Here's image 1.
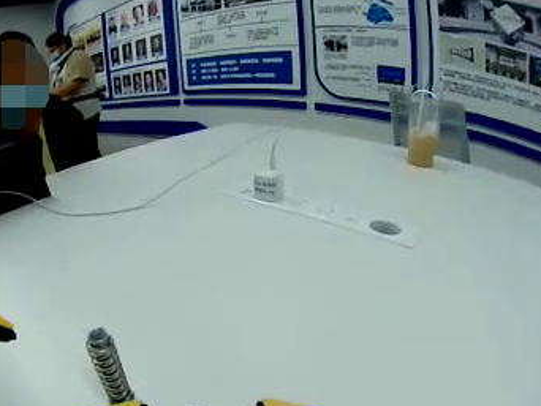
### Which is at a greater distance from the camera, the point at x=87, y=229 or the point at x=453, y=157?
The point at x=453, y=157.

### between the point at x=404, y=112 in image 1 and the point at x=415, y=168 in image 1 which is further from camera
The point at x=404, y=112 in image 1.

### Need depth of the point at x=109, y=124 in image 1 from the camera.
3.61 m.

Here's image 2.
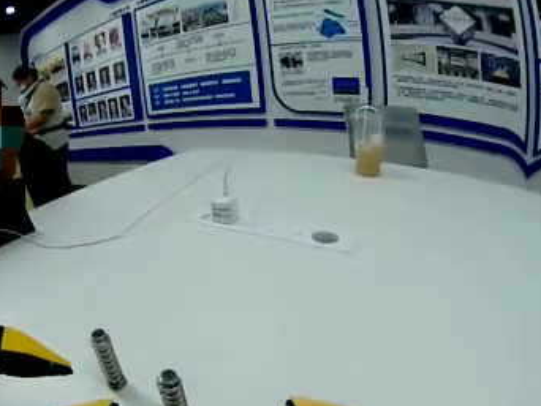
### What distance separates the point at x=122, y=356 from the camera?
0.25 m.

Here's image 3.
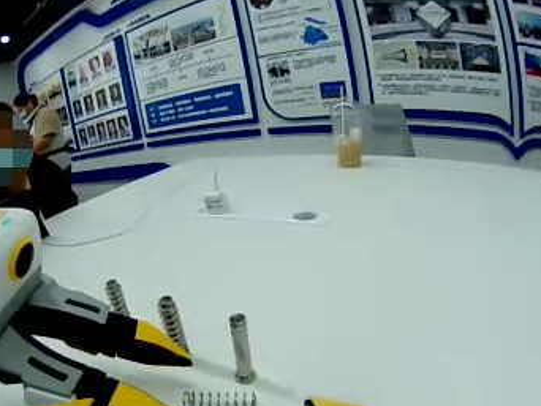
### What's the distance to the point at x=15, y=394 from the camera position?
0.19 m.

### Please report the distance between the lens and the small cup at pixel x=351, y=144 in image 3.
0.86 m.

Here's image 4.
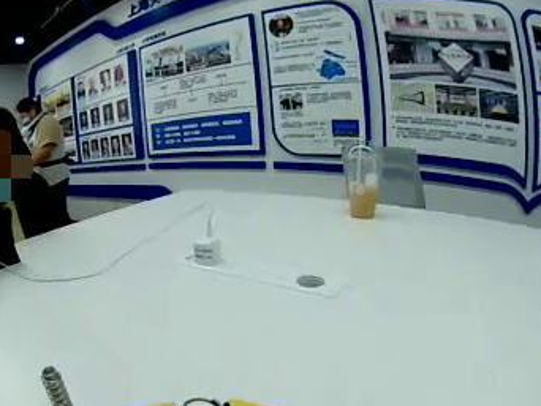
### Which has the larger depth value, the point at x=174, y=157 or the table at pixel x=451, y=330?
The point at x=174, y=157.

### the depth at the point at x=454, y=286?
0.43 m.

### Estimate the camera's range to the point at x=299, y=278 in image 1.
0.30 m.

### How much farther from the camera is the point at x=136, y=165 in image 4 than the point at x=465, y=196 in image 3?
2.42 m.

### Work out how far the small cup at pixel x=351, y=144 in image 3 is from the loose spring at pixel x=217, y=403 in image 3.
0.77 m.

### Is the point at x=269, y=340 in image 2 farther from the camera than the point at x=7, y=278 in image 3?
Yep.

